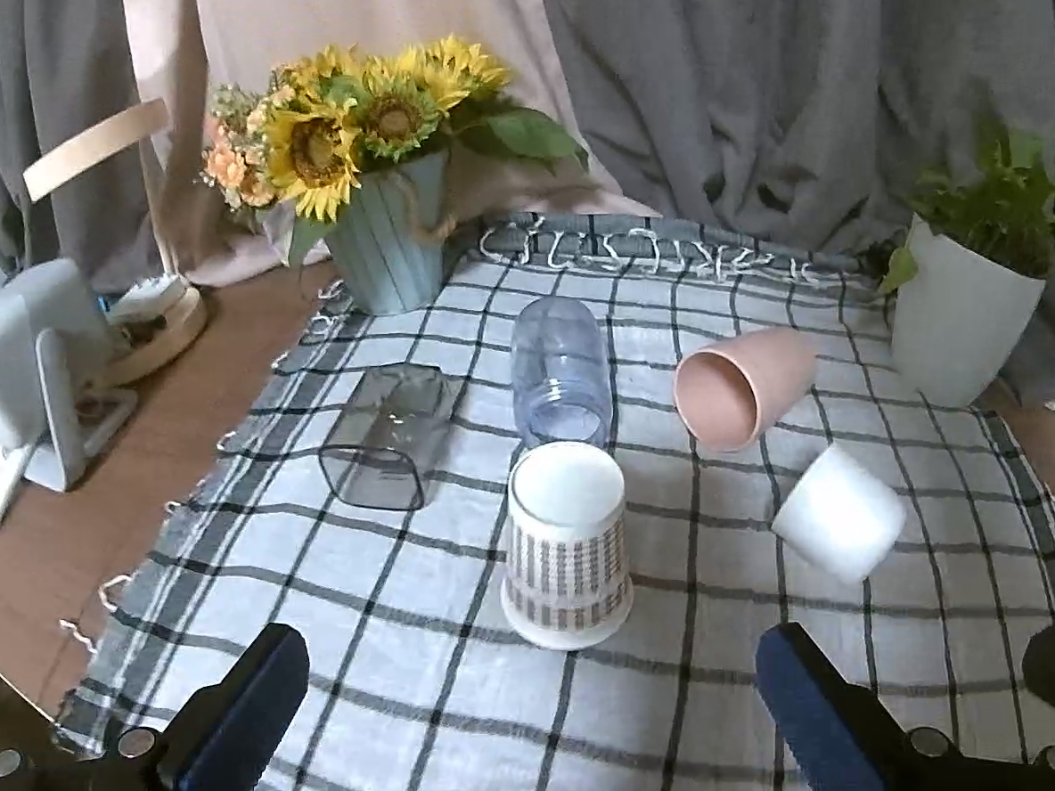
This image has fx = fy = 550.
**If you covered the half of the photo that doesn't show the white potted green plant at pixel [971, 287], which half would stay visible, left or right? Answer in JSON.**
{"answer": "right"}

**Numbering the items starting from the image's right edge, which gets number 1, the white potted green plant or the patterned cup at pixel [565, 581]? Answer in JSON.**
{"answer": "the white potted green plant"}

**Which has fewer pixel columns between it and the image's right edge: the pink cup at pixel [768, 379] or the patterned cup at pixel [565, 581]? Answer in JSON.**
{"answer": "the pink cup"}

